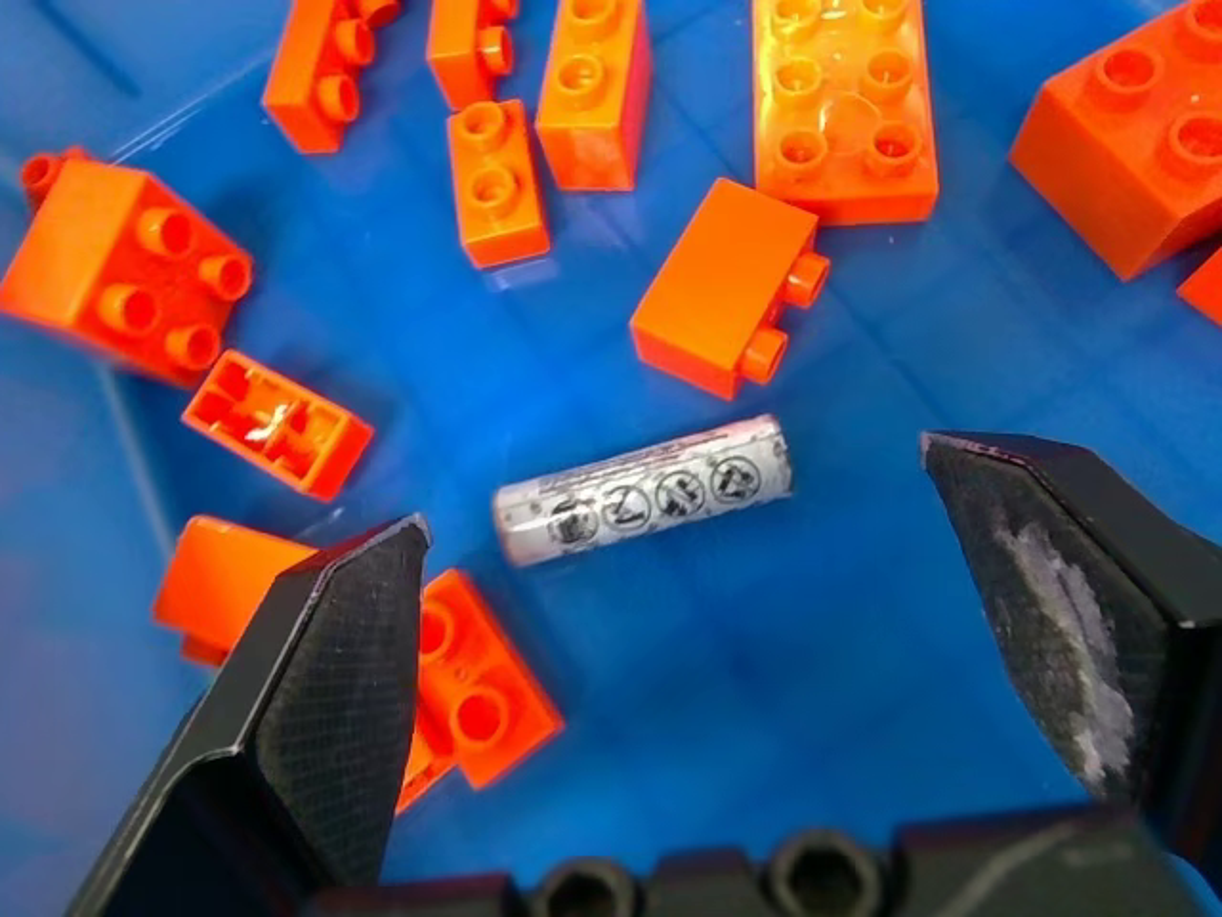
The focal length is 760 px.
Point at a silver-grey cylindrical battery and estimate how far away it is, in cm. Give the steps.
Position in the image: (642, 488)
Endpoints: (497, 532), (788, 452)
Span in the image = sqrt((788 - 497)^2 + (532 - 452)^2) = 302 px
True span ≈ 5.0 cm
Distance from the camera = focal length * true span / span in the image = 760 * 5.0 / 302 = 12.6 cm
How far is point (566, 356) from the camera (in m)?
0.14
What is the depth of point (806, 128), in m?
0.13
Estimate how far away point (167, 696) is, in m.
0.13
